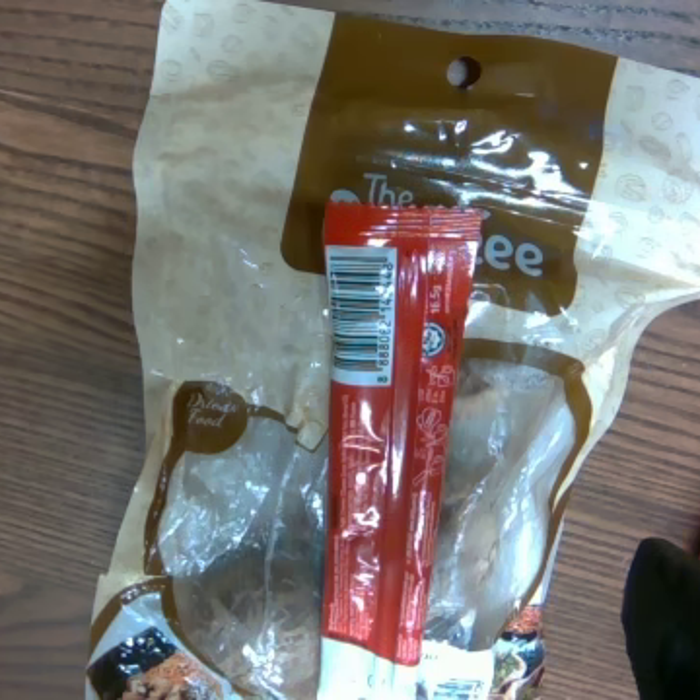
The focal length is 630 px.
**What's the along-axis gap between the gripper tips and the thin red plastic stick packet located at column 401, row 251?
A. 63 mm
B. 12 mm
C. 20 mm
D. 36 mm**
A

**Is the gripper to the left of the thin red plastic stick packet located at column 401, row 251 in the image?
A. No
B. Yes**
B

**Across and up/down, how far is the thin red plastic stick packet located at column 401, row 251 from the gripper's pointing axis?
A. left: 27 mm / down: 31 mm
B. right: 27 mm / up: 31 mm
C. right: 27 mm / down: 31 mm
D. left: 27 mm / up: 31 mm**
B

